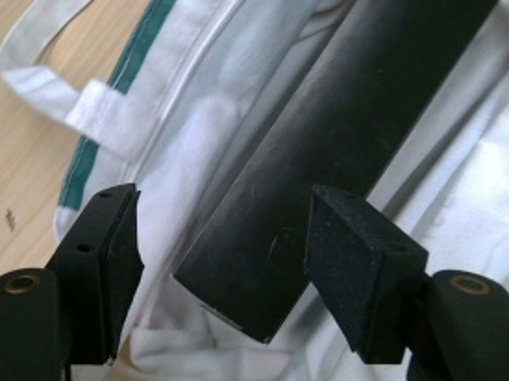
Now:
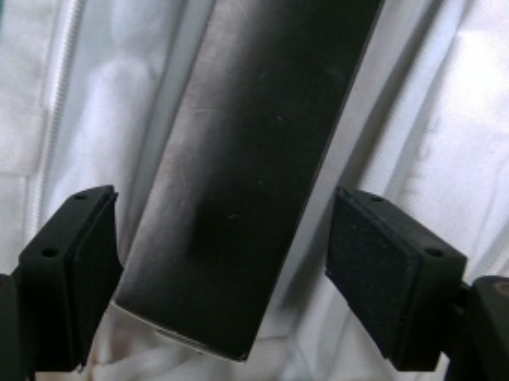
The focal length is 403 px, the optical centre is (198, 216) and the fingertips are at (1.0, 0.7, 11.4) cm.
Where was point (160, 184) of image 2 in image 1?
[233, 192]
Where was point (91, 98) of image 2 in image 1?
[191, 119]
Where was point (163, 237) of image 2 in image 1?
[226, 232]
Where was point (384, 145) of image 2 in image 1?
[407, 210]
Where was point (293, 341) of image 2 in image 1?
[299, 354]
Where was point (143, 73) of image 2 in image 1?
[232, 111]
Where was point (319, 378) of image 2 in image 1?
out of view
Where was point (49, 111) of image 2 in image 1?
[160, 120]
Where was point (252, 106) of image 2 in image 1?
[318, 152]
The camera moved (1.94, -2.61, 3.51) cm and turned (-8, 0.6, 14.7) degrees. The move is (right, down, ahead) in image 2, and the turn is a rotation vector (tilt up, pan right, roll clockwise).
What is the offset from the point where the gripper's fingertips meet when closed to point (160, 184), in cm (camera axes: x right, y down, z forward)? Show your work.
In image 1: (233, 192)
Lens distortion: small
Corrected for the turn = (233, 192) rotated by (8, -0.6, -14.7) degrees = (215, 128)
Shift in y = 128 - 184 = -56 px
Pixels from centre = 128 - 216 = -88 px
Depth = (focal length · move down - pixels from centre · move ahead) / shift = (403 · (-2.61) - (-88) · 3.51) / (-56) = (-1051.83 - (-308.88)) / (-56) = -742.95 / (-56) = 13.3 cm
Right of the camera = (x - centre x) · depth / focal length = (160 - 198) · 13.3 / 403 = -1.3 cm
Down from the camera = (y - centre y) · depth / focal length = (184 - 216) · 13.3 / 403 = -1.1 cm
From the fingertips = (right, down, depth) - fingertips = (-1.3, -1.1, 13.3) - (1.0, 0.7, 11.4) = (-2.3, -1.8, 1.9) cm
Between the fingers? no
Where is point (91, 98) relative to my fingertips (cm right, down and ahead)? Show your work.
In image 1: (191, 119)
Lens distortion: small
Corrected for the turn = (191, 119) rotated by (8, -0.6, -14.7) degrees = (154, 63)
Shift in x = 154 - 91 = 63 px
Pixels from centre = 154 - 198 = -44 px
Depth = (focal length · move right - pixels from centre · move ahead) / shift = (403 · 1.94 - (-44) · 3.51) / 63 = (781.82 - (-154.44)) / 63 = 936.26 / 63 = 14.9 cm
Right of the camera = (x - centre x) · depth / focal length = (91 - 198) · 14.9 / 403 = -4.0 cm
Down from the camera = (y - centre y) · depth / focal length = (98 - 216) · 14.9 / 403 = -4.4 cm
From the fingertips = (right, down, depth) - fingertips = (-4.0, -4.4, 14.9) - (1.0, 0.7, 11.4) = (-5.0, -5.1, 3.5) cm
Between the fingers? no
